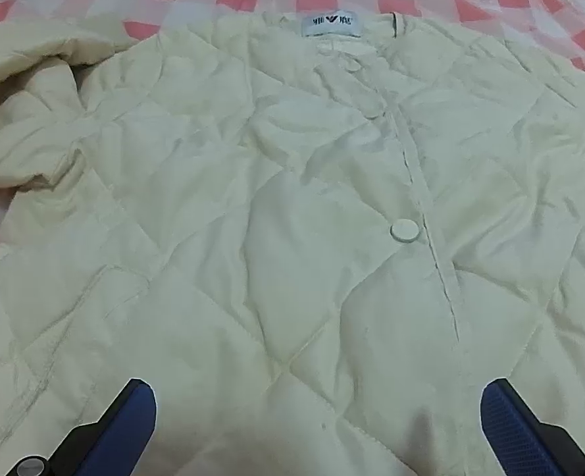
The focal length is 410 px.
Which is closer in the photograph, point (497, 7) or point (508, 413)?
point (508, 413)

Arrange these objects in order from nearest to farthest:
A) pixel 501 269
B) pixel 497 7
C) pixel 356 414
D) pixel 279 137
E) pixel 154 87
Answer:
pixel 356 414 → pixel 501 269 → pixel 279 137 → pixel 154 87 → pixel 497 7

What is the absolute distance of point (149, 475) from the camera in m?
0.139

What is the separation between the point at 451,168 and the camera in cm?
25.0

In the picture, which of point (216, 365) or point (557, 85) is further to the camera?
point (557, 85)

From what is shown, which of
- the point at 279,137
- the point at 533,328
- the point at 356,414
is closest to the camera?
the point at 356,414

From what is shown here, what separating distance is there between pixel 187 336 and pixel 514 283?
165 mm

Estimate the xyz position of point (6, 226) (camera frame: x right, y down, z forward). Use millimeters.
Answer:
(-199, -13, 233)

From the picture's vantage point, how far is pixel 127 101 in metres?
0.325

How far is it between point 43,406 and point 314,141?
0.757 feet

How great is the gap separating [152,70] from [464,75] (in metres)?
0.306

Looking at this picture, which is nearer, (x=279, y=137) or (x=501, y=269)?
(x=501, y=269)

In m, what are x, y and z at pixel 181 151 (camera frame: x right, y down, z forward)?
(-0.077, -0.061, 0.272)

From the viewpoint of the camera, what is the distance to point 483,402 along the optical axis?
0.105 meters

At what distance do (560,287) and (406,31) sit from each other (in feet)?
1.199

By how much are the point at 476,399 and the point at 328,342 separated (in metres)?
0.069

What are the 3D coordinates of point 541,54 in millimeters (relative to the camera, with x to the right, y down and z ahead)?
(300, -233, 396)

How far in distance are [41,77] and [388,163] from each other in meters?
0.298

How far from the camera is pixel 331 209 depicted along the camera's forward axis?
22.2cm

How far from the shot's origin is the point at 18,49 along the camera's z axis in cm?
26.7

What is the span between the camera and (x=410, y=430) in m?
0.140

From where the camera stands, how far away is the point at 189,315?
183 millimetres

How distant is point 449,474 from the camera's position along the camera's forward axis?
0.128 metres
